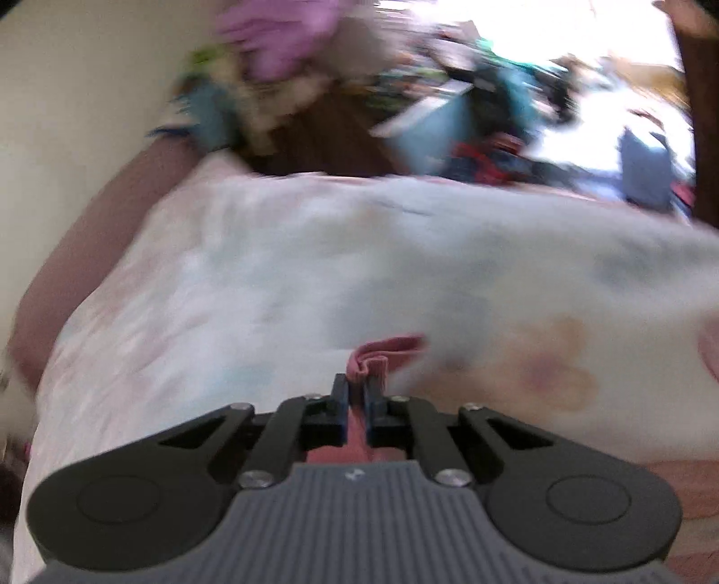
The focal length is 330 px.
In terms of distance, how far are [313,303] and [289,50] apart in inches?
46.69

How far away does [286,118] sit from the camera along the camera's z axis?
1.300 meters

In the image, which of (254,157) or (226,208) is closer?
(226,208)

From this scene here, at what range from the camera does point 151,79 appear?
1.381 meters

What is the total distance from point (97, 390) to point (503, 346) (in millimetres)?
1009

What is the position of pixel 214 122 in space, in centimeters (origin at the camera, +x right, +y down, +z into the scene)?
(-73.0, -91.8, 143.1)

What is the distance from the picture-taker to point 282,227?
0.592 metres

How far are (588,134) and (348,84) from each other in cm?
118.1

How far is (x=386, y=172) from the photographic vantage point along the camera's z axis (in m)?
1.366

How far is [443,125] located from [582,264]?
4.674 ft

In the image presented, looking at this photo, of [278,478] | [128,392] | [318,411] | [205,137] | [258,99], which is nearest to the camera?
[278,478]

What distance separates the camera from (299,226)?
551mm

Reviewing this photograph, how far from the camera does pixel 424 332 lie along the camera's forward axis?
26.1 centimetres

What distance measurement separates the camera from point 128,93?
134.3 cm

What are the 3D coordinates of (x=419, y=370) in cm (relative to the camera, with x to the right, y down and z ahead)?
(4.6, 5.0, 23.8)

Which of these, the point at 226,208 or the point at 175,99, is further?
the point at 175,99

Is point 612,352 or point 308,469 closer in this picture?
point 308,469

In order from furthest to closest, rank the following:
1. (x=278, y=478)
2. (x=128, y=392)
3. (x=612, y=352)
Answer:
(x=128, y=392), (x=612, y=352), (x=278, y=478)

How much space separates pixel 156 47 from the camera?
1297 mm

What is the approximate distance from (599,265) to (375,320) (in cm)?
19.7

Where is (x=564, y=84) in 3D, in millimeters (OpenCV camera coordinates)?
(1219, -1278, 1376)

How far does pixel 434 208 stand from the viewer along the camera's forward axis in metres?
0.333

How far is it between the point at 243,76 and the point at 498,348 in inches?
62.33
